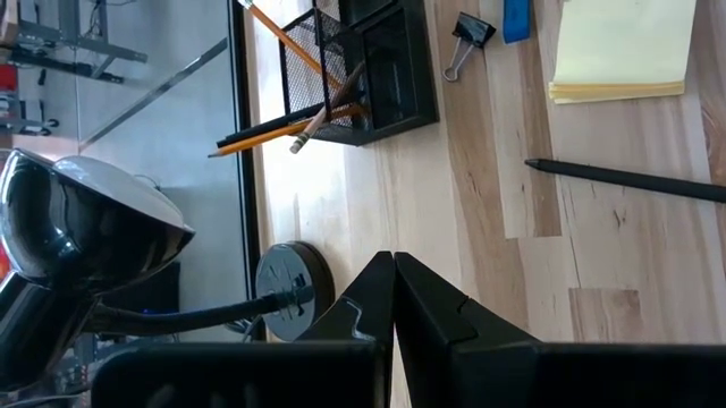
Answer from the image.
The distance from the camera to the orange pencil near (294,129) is 326 millimetres.
